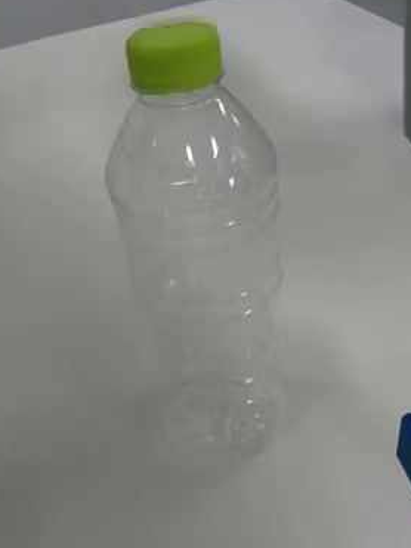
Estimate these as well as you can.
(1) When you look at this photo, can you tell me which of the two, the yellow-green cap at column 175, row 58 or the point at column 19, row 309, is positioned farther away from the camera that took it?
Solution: The point at column 19, row 309 is farther.
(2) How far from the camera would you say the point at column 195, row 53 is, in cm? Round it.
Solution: Somewhere near 18 centimetres.
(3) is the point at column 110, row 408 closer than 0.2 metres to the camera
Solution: No.
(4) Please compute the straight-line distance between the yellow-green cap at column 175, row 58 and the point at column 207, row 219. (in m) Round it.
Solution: Roughly 0.05 metres.
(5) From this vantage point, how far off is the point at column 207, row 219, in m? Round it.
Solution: About 0.20 metres from the camera.
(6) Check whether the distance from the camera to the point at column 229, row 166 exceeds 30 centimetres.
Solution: No.
